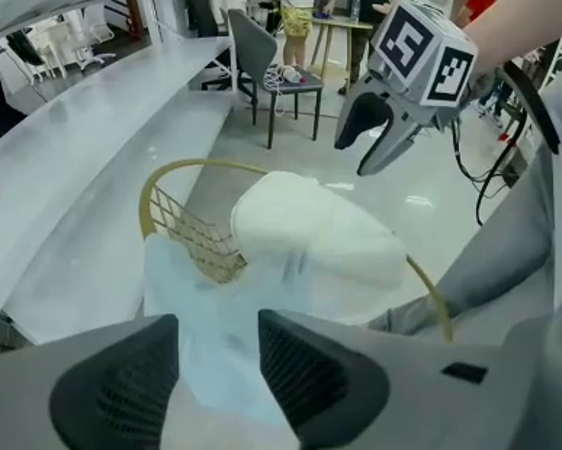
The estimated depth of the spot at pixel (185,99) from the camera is 55 inches.
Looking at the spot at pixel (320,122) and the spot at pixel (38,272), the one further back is the spot at pixel (320,122).
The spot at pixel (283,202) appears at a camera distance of 21 inches.
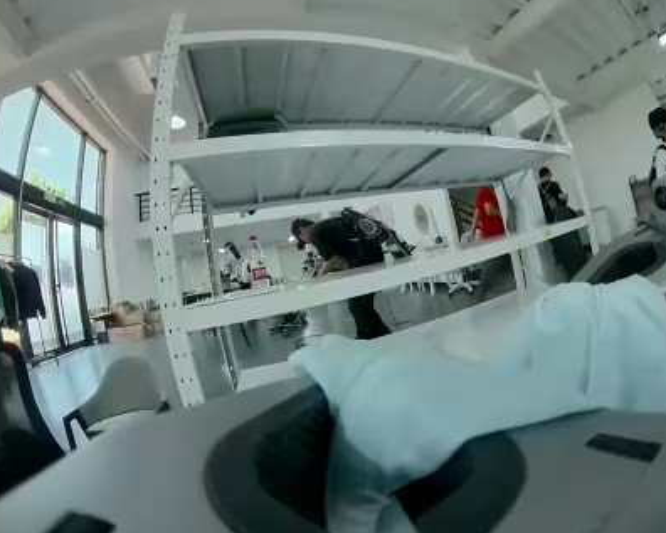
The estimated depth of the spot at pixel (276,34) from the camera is 25 inches.
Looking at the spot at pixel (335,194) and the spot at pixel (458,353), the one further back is the spot at pixel (335,194).
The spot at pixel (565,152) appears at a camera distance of 40 inches.
